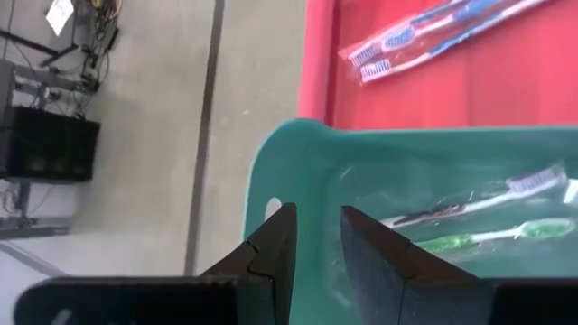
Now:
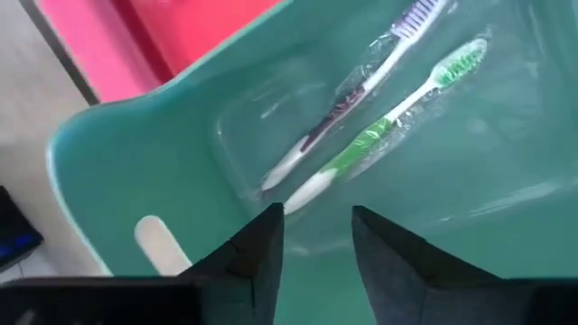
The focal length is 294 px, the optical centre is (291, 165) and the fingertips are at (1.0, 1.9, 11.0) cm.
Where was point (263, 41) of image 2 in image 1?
[420, 141]
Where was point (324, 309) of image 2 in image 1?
out of view
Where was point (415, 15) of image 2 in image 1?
[530, 181]
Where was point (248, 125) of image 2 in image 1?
[364, 184]
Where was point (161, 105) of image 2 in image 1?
[333, 139]
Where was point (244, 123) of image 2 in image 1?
[362, 181]
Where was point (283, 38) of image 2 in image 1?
[431, 146]
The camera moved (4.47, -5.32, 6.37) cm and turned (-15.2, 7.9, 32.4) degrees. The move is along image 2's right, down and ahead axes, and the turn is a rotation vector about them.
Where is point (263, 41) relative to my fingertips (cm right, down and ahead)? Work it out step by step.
Match in image 1: (420, 141)
Lens distortion: small
Without the rotation = (420, 141) rotated by (15.2, -7.9, -32.4) degrees = (329, 7)
Shift in x = 329 − 263 = 66 px
Pixels from centre = 329 − 291 = 38 px
Depth = (focal length × move right − pixels from centre × move ahead) ÷ shift = (294 × 4.47 − 38 × 6.37) ÷ 66 = (1314.18 − 242.06) ÷ 66 = 1072.12 ÷ 66 = 16.2 cm
Right of the camera = (x − centre x) × depth ÷ focal length = (263 − 291) × 16.2 ÷ 294 = -1.5 cm
Down from the camera = (y − centre y) × depth ÷ focal length = (41 − 165) × 16.2 ÷ 294 = -6.8 cm
Offset = (right, down, depth) − fingertips = (-1.5, -6.8, 16.2) − (1.0, 1.9, 11.0) = (-2.5, -8.7, 5.2) cm
Is that point where the fingertips would close? no
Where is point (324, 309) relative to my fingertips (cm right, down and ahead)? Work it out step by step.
Match in image 1: out of view, so can't triangulate
Depth ≈ 20.1 cm
Right of the camera = (x − centre x) × depth ÷ focal length = (324 − 291) × 20.1 ÷ 294 = 2.3 cm
Down from the camera = (y − centre y) × depth ÷ focal length = (309 − 165) × 20.1 ÷ 294 = 9.8 cm
Offset = (right, down, depth) − fingertips = (2.3, 9.8, 20.1) − (1.0, 1.9, 11.0) = (1.3, 7.9, 9.1) cm
Is that point where the fingertips would close? no
